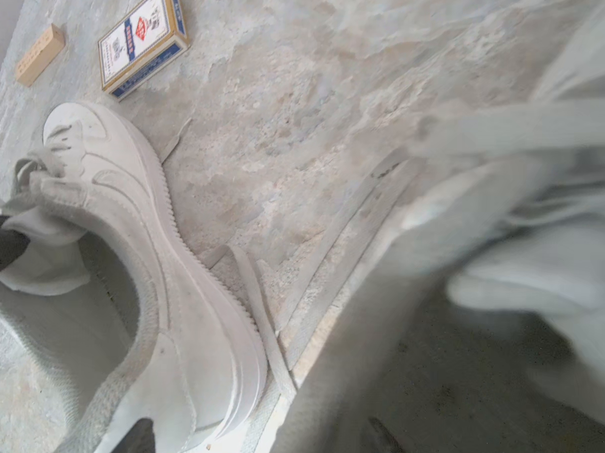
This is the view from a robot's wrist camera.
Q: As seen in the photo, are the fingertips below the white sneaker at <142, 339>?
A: Yes.
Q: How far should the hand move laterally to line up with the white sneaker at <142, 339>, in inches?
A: From here, 2.1 inches to the left.
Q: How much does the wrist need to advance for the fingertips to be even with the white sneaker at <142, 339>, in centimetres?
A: That'd be 5.7 centimetres.
